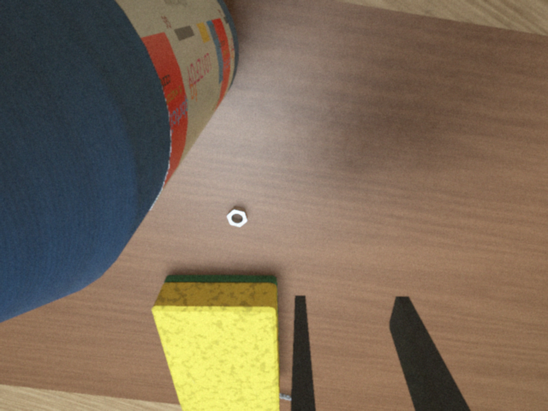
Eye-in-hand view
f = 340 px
**Question:** gripper pushed 0.06 metres where it points... still short of the spot at (x=375, y=328)?
(A) No
(B) Yes
**Answer:** B

**Question:** The distance from the gripper fingertips to the bottle at pixel (x=96, y=128) is what?
(A) 0.17 metres
(B) 0.10 metres
**Answer:** B

**Question:** need the TCP aimed at the sponge at pixel (x=221, y=341), camera frame up or down?
(A) up
(B) down
**Answer:** B

